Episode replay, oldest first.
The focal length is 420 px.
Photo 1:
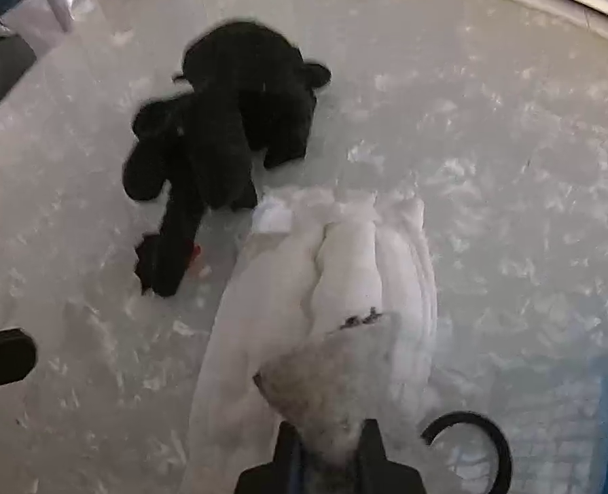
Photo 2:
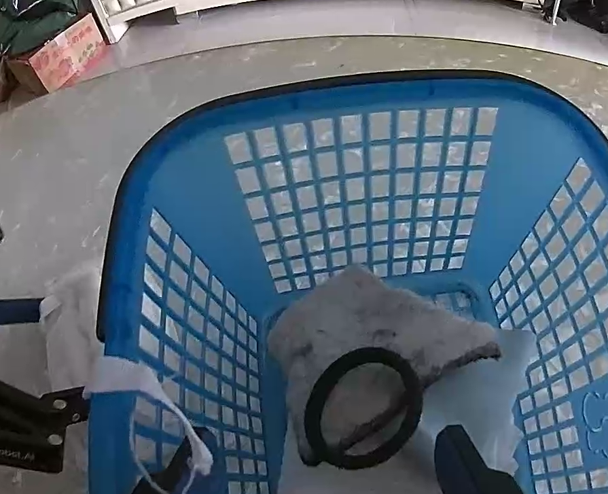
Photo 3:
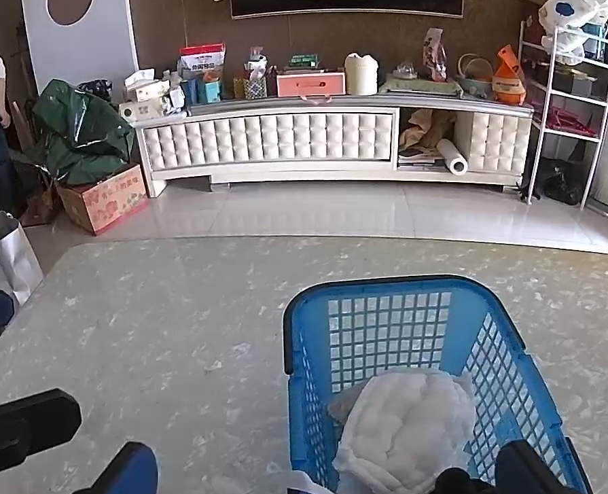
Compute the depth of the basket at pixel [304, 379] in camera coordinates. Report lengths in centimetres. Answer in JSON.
{"result_cm": 28.7}

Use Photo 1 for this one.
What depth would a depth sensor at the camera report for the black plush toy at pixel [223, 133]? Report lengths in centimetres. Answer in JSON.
{"result_cm": 16.3}

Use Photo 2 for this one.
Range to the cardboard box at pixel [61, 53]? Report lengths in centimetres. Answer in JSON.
{"result_cm": 124.2}

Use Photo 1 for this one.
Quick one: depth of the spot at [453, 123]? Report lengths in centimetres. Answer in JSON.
{"result_cm": 21.5}

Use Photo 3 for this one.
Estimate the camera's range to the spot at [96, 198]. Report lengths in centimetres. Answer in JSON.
{"result_cm": 158.7}

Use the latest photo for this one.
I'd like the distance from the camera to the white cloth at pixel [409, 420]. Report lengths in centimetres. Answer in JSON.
{"result_cm": 29.4}

